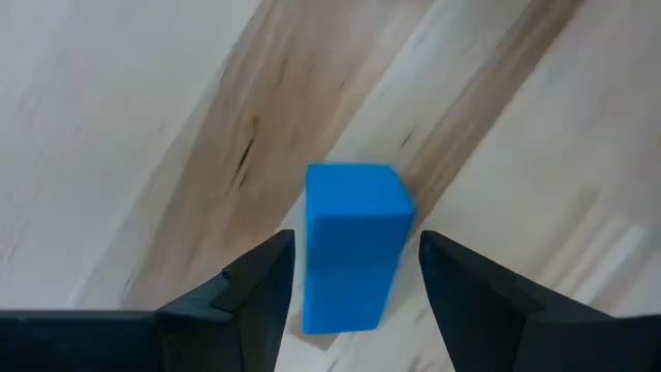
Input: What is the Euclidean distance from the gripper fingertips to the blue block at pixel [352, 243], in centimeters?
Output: Approximately 1.0 cm.
